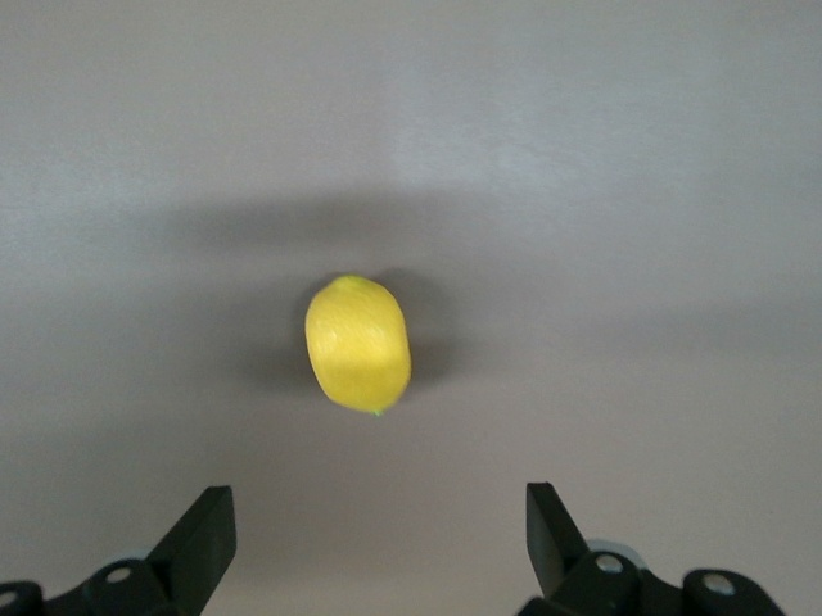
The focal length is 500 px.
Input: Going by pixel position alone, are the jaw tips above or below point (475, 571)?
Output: In the photo, the jaw tips are above point (475, 571).
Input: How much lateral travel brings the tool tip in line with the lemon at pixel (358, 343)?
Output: It's 1.9 cm to the left.
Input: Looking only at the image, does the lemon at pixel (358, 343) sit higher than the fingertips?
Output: Yes.
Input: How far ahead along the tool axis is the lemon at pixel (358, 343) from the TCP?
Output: 12.1 cm more.
